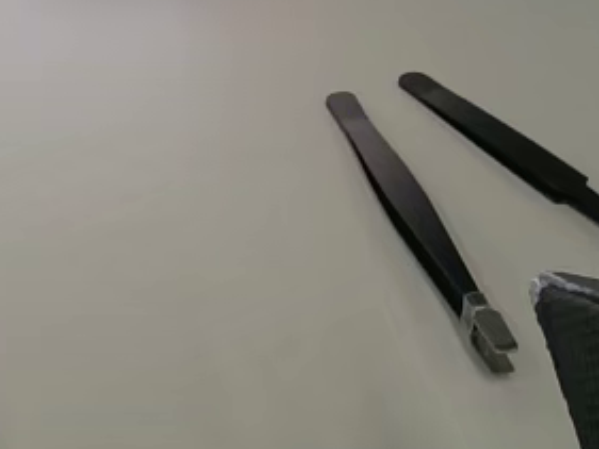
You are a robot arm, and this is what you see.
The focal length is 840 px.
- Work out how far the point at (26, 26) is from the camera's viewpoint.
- 309 mm.
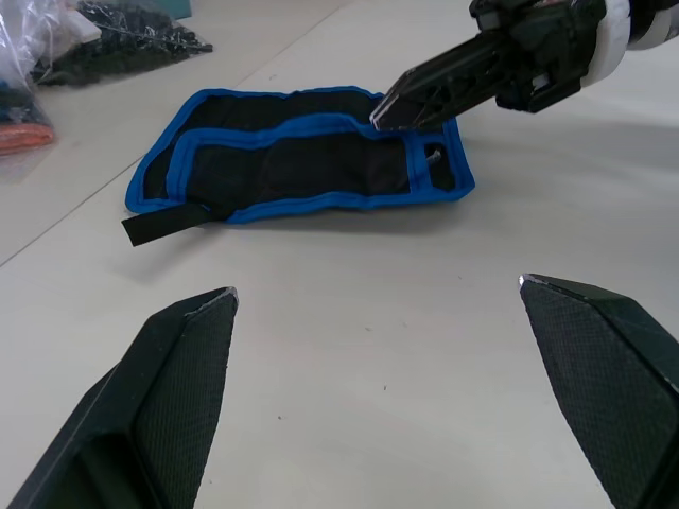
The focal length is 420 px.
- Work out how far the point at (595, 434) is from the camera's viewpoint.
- 73 mm.
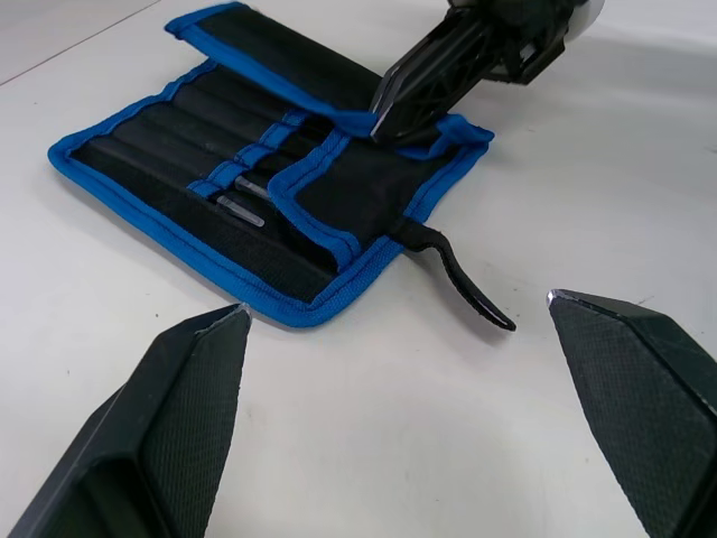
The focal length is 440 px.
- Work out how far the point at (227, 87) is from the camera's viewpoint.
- 247 mm.
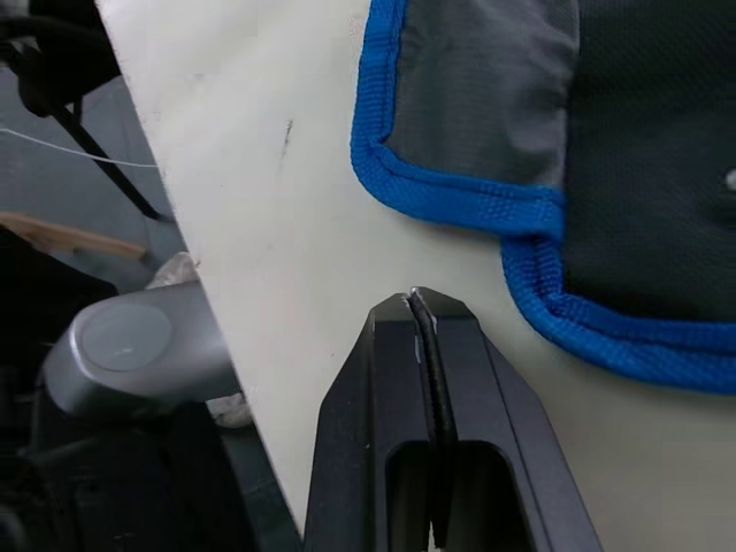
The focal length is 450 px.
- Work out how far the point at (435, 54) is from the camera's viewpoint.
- 104 mm.
